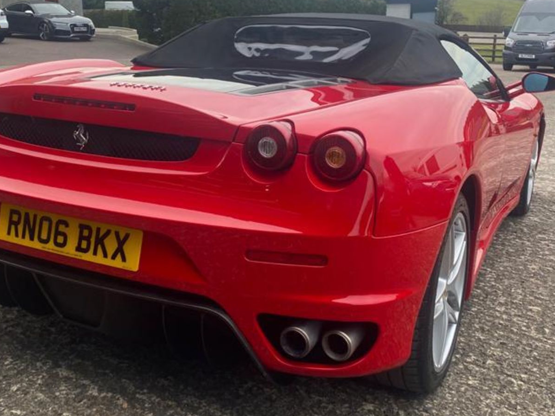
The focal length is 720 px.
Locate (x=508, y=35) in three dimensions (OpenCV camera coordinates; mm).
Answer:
(6932, -5196, 21777)

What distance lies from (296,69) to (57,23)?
23.3 m

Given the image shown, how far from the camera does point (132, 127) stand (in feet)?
7.10

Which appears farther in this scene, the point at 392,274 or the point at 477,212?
the point at 477,212

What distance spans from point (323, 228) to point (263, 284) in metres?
0.23

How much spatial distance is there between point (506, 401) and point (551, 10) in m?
22.1

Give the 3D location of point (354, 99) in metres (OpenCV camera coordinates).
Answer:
(0.25, -0.35, 2.34)

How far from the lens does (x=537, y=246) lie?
431 centimetres

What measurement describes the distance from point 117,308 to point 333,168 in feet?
2.70

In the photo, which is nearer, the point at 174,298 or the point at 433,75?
the point at 174,298

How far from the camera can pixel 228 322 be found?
2090 mm

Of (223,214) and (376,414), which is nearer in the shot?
(223,214)

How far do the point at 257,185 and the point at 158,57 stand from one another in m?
1.60

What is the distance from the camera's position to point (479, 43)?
111 ft

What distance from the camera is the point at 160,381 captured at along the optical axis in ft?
8.33

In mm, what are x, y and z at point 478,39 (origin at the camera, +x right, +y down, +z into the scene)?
(10052, -8428, 36261)

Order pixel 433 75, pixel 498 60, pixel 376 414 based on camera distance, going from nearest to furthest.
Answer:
pixel 376 414 < pixel 433 75 < pixel 498 60

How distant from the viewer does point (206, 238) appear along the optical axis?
6.63ft

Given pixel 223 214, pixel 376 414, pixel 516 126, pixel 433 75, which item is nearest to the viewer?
pixel 223 214

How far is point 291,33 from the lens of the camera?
3.25 m

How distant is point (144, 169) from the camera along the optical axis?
2.14 metres

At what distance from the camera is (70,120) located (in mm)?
2272

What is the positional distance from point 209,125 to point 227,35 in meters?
1.44
